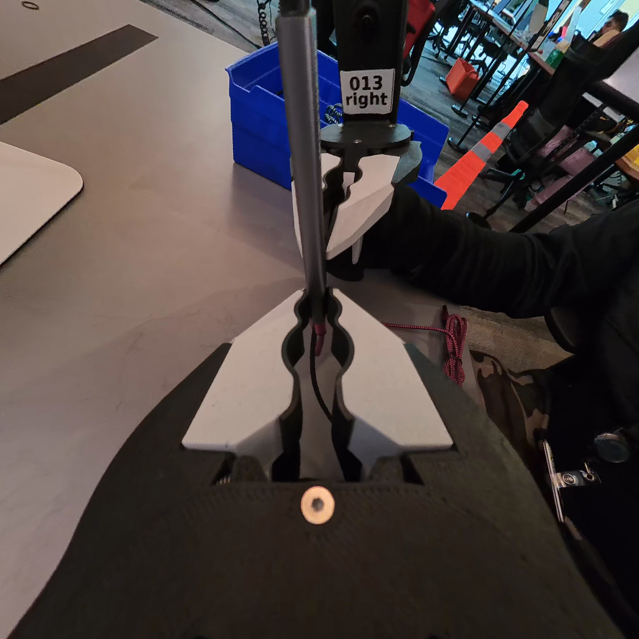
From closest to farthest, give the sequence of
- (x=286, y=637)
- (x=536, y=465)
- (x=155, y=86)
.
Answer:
1. (x=286, y=637)
2. (x=536, y=465)
3. (x=155, y=86)

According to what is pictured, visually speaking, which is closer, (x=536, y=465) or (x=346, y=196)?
(x=346, y=196)

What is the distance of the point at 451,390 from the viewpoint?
7.8 cm

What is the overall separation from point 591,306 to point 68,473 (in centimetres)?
55.7

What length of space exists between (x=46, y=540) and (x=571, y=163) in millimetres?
3002

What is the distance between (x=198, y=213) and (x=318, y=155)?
270 millimetres

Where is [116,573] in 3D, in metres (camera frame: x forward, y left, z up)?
(0.042, 0.031, -0.039)

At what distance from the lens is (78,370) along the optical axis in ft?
0.649

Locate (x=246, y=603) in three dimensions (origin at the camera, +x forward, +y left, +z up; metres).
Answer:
(0.039, 0.011, -0.041)

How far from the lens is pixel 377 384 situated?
0.079 metres

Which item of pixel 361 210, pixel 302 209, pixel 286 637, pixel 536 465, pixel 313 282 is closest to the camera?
pixel 286 637

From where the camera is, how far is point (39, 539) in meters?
0.153

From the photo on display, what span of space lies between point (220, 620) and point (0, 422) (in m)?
0.232

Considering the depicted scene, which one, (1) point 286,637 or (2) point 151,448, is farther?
(2) point 151,448

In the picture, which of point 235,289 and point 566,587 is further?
point 235,289

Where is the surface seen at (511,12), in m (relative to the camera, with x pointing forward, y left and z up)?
(3.902, -2.810, 4.511)

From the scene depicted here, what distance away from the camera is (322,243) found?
11.0 centimetres

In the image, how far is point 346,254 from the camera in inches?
10.30

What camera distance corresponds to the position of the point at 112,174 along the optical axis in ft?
0.966

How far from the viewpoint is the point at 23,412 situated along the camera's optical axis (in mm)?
177

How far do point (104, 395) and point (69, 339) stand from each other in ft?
0.177

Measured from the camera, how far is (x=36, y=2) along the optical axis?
15.81 inches

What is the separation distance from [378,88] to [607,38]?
416.5 cm
